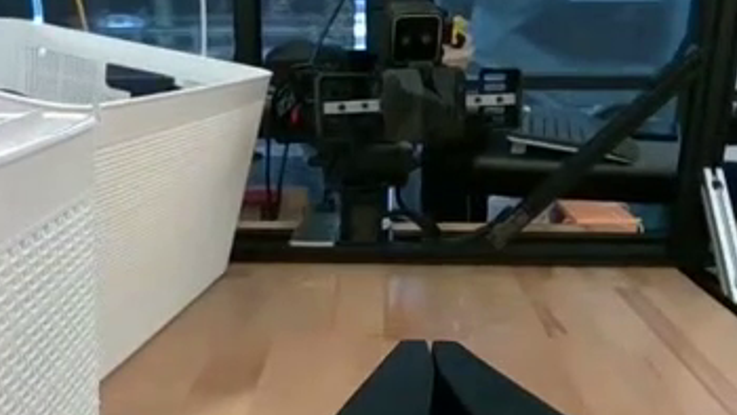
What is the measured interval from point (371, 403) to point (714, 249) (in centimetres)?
73.6

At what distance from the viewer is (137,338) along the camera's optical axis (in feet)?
1.66

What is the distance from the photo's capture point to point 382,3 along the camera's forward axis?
2.082 ft

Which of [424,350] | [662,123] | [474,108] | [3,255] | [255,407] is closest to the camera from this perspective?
[424,350]

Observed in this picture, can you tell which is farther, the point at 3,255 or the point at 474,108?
the point at 474,108

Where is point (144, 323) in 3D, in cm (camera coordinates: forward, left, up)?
(51.4, 17.3, -8.9)

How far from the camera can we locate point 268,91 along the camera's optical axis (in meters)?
0.69

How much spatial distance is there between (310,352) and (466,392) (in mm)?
472

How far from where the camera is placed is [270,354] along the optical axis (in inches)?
21.08

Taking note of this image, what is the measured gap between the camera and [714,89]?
724 millimetres

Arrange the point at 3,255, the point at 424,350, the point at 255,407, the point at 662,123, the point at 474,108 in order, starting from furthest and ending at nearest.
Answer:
the point at 662,123 > the point at 474,108 > the point at 255,407 > the point at 3,255 > the point at 424,350

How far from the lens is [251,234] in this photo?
2.641 feet

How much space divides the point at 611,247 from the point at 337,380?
428mm

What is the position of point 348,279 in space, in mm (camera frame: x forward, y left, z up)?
(710, 22, -76)

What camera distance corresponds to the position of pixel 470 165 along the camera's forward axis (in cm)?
108.4

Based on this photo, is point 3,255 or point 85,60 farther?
point 85,60

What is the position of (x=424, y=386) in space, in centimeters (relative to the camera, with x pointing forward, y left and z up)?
(8.4, -0.7, -2.2)

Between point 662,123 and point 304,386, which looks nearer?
point 304,386

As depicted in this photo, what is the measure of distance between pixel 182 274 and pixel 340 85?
0.22m

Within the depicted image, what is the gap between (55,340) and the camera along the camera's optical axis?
20.9 centimetres

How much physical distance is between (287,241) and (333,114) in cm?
23.3

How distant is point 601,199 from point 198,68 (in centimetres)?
62.7

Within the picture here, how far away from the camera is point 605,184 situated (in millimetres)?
1012
